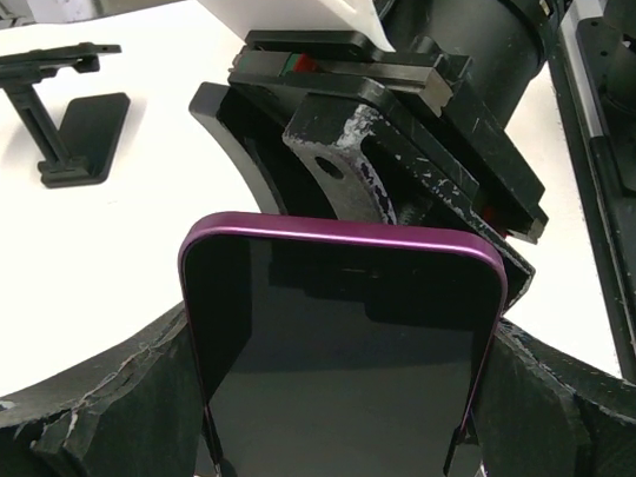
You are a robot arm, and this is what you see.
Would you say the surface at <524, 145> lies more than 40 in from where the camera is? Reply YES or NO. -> NO
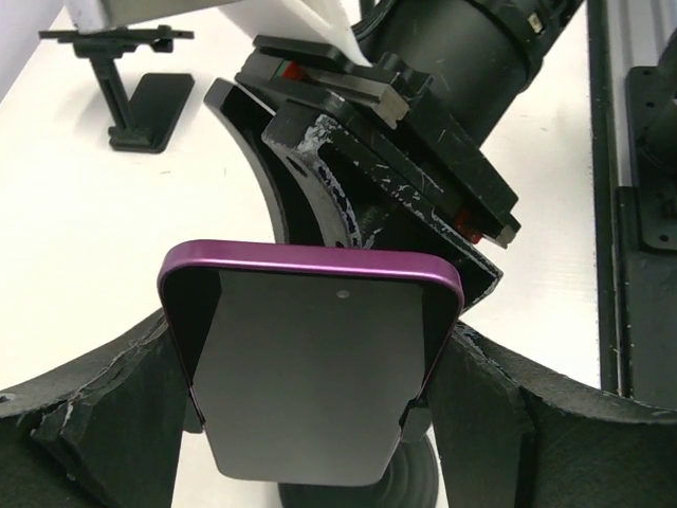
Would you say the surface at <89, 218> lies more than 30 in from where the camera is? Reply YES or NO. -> NO
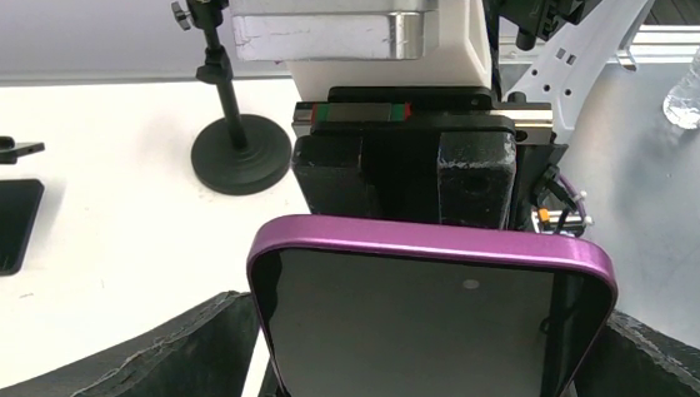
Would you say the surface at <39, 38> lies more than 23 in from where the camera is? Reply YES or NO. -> YES
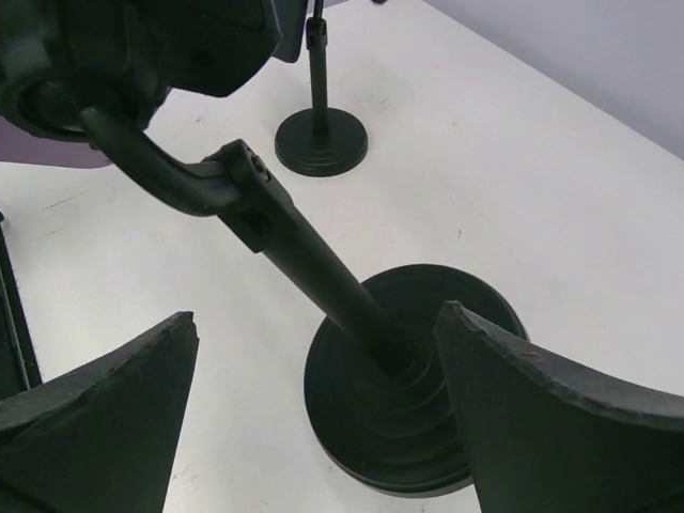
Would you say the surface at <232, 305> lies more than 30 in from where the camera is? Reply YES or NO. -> NO
